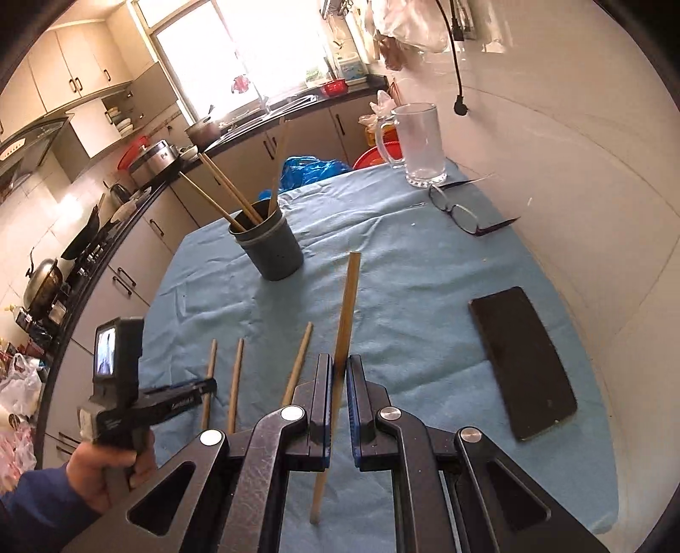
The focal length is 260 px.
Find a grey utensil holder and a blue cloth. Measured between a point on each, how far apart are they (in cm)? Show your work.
Grey utensil holder: pixel (270, 244), depth ≈ 34.6 cm
Blue cloth: pixel (416, 340), depth ≈ 26.7 cm
Difference across the image ≈ 21.1 cm
Depth difference = 34.6 - 26.7 = 7.9 cm
Total distance = √(difference across the image² + depth difference²) = √(21.1² + 7.9²) = 22.5 cm
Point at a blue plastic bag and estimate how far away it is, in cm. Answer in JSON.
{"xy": [296, 169], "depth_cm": 87.0}
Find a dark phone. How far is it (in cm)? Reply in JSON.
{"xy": [536, 392], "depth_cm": 17.7}
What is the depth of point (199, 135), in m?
1.384
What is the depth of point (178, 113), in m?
1.359
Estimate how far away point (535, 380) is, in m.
0.185
